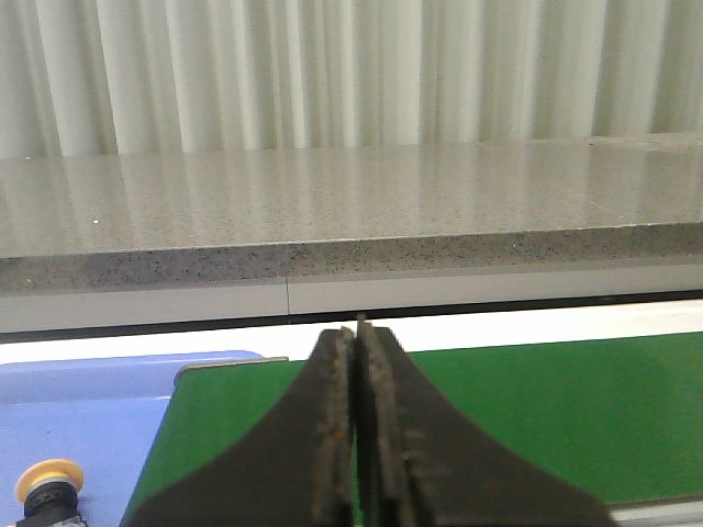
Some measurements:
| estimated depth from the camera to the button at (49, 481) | 34 cm |
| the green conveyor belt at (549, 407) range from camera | 33 cm |
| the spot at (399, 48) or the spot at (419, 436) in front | the spot at (419, 436) |
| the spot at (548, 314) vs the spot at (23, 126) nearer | the spot at (548, 314) |
